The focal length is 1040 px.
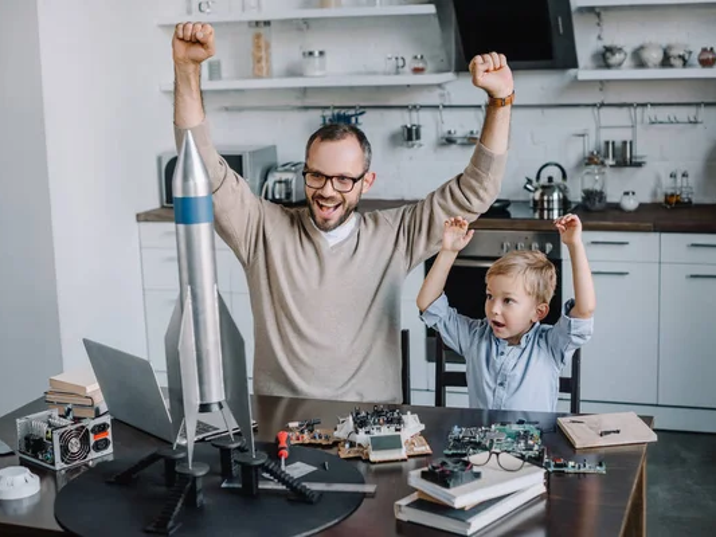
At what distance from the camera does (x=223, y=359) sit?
2029 millimetres

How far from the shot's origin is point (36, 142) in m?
4.56

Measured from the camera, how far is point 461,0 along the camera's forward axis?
15.7 feet

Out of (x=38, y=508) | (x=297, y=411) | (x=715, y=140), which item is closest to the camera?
(x=38, y=508)

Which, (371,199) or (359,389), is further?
(371,199)

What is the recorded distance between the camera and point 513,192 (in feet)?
16.9

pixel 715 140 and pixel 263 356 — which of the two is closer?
pixel 263 356

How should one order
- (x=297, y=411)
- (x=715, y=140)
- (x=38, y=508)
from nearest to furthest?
(x=38, y=508), (x=297, y=411), (x=715, y=140)

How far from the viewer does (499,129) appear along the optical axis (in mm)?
2628

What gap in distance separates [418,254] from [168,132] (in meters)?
2.93

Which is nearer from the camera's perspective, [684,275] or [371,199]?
[684,275]

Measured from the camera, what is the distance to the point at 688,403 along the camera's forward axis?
4549 millimetres

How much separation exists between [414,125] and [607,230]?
3.91 feet

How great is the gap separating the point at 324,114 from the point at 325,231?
2.68 metres

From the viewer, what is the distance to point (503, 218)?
460 cm

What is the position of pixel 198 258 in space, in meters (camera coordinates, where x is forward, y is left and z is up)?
(1.90, 0.29, 0.02)

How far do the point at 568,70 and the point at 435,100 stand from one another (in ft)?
2.20

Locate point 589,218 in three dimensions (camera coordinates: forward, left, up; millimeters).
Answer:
(4599, -1023, 223)

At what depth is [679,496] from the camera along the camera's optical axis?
393 cm

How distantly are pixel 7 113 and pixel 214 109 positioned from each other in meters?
1.25

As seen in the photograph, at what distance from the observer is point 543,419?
2363 millimetres

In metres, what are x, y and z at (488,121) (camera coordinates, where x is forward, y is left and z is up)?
(2.62, -0.33, 0.37)

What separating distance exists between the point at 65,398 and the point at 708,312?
2.98 meters
